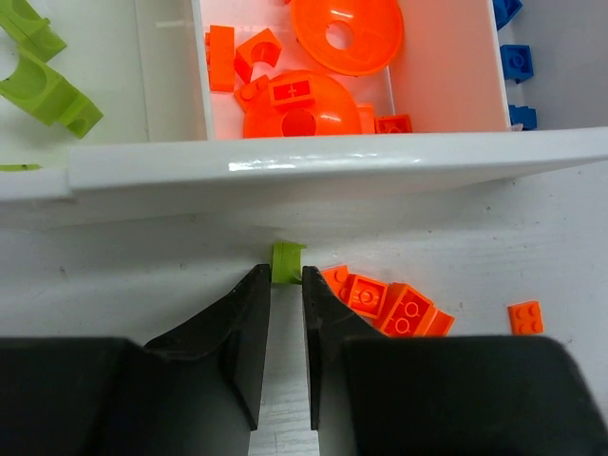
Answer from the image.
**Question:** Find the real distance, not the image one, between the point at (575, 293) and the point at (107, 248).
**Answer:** 22.9cm.

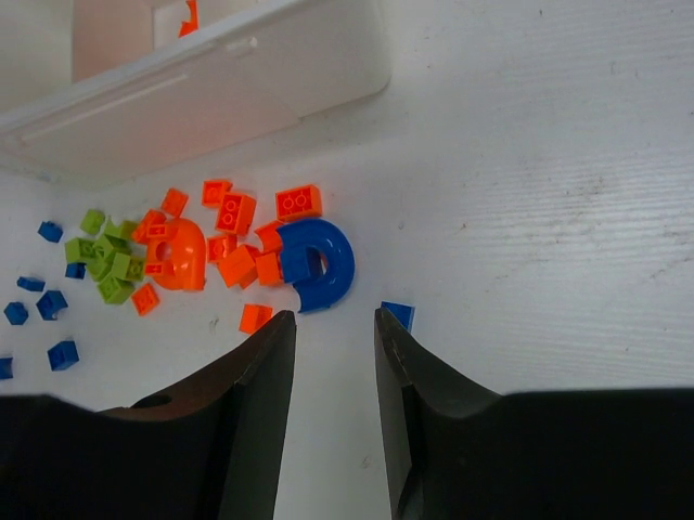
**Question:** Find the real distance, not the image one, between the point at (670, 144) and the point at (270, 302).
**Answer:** 21.3cm.

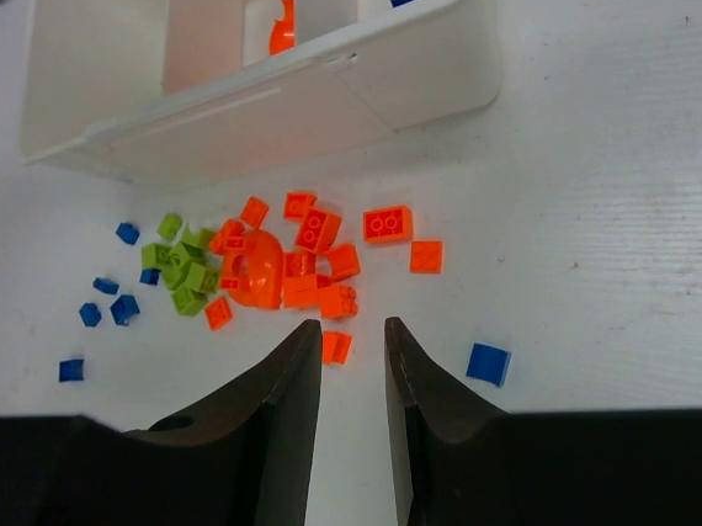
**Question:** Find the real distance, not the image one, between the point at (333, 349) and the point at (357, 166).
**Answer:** 10.2cm.

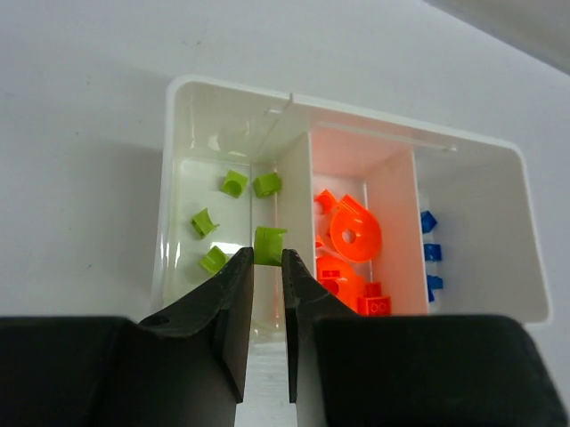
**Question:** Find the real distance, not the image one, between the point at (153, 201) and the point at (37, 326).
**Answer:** 23.2cm.

